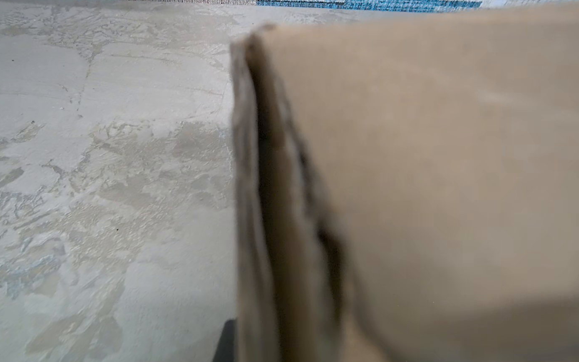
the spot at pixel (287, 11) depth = 380 millimeters.
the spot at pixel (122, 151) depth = 207 millimeters.
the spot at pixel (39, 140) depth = 198 millimeters.
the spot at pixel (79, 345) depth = 135 millimeters.
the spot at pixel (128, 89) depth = 247 millimeters.
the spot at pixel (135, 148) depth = 211 millimeters.
